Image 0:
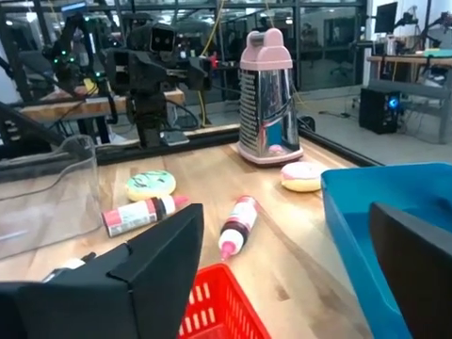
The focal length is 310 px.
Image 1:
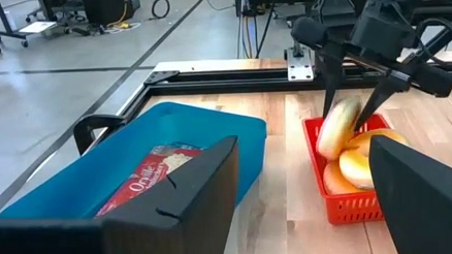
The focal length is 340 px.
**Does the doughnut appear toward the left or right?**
Right.

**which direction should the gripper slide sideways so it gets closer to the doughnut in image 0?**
Left.

